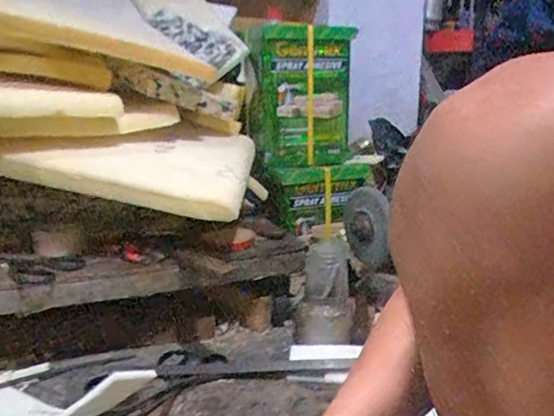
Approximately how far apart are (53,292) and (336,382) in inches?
19.52

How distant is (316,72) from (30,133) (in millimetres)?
731

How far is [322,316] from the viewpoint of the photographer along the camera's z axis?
98.6cm

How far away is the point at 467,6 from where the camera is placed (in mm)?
1751

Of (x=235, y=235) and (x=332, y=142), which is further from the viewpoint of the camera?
(x=332, y=142)

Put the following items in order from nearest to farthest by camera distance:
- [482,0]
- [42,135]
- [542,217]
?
1. [542,217]
2. [42,135]
3. [482,0]

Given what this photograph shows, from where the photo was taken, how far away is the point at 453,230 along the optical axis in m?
0.223

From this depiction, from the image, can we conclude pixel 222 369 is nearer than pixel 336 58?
Yes

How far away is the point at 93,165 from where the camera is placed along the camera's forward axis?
0.955 m

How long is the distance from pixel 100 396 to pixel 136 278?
0.250 metres

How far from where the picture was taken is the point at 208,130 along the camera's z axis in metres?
1.232

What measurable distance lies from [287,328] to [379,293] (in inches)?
9.85

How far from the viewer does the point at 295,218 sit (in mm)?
1320

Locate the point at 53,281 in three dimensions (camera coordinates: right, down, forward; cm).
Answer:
(-37.1, 12.2, 89.5)

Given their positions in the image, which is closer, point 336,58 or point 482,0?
point 336,58

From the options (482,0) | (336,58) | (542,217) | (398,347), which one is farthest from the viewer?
(482,0)

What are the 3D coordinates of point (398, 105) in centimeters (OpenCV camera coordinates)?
(41.0, -34.5, 181.5)

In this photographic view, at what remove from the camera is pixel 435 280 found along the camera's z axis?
0.769 ft

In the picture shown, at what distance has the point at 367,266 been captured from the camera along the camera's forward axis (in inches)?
49.85

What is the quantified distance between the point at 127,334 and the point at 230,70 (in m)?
0.736

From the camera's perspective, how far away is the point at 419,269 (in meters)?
0.236

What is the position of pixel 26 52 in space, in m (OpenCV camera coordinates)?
(-0.401, -0.248, 0.864)

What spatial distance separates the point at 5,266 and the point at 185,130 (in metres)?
0.442
